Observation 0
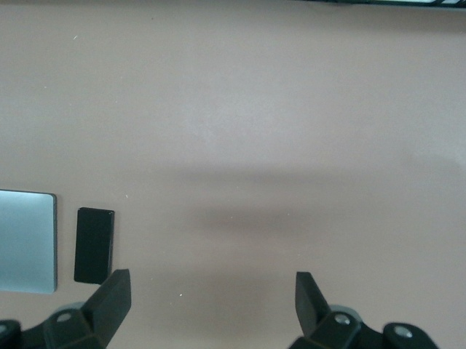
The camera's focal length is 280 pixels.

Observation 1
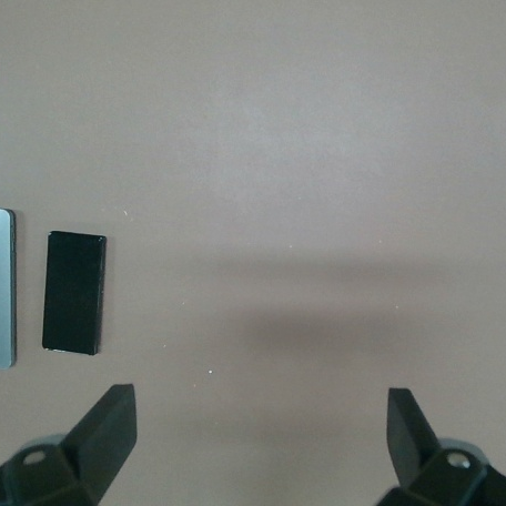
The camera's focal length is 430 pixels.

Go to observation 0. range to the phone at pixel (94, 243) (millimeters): 567
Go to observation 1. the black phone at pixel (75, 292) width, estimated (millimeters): 74
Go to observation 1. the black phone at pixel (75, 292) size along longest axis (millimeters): 157
